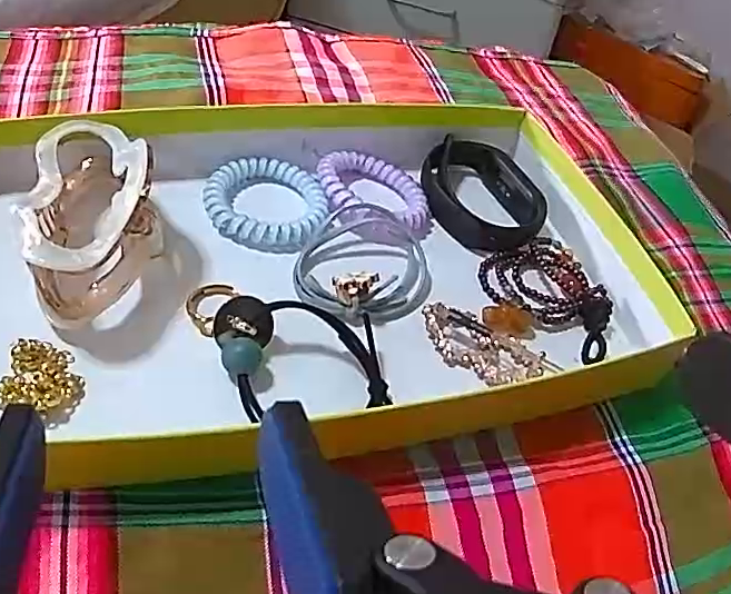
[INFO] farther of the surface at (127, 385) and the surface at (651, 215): The surface at (651, 215)
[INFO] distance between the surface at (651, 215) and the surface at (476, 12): 62.8 cm
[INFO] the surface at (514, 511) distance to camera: 21.9 cm
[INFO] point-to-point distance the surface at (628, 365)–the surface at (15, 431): 20.9 cm
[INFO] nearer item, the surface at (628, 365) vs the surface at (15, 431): The surface at (15, 431)
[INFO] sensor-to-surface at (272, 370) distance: 22.9 cm
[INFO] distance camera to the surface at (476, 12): 89.0 cm
